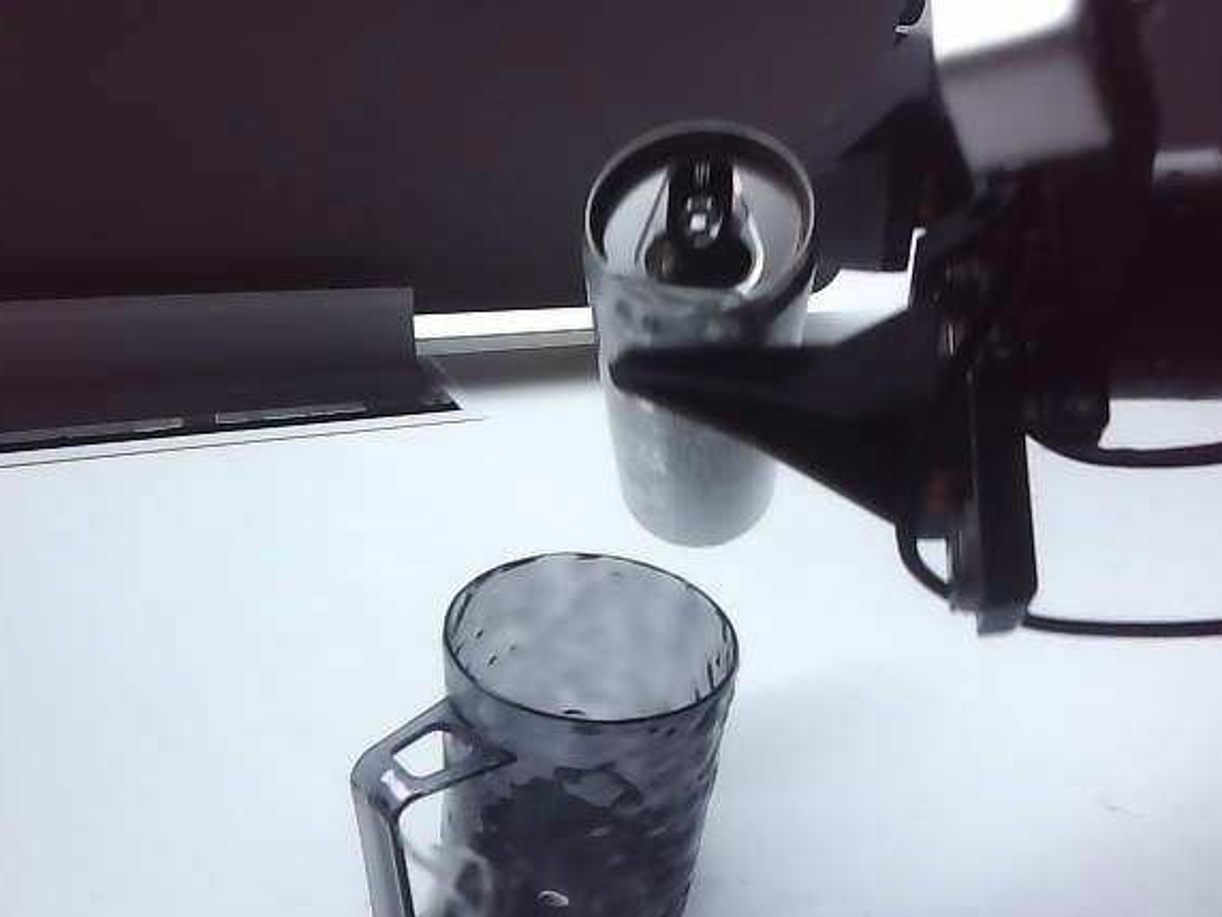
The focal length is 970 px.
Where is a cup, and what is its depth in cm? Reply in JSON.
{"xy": [590, 663], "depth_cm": 29.4}
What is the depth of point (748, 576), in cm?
46.8
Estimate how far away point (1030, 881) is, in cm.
31.4
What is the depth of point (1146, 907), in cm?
30.8
